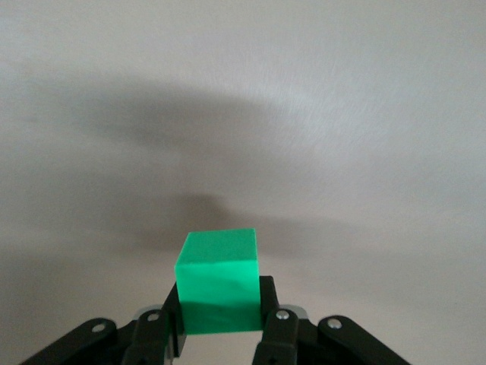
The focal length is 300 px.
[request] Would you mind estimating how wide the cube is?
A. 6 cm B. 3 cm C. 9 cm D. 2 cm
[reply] B
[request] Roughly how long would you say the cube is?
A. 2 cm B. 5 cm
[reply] B
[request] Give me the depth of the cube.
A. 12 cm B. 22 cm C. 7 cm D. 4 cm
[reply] A
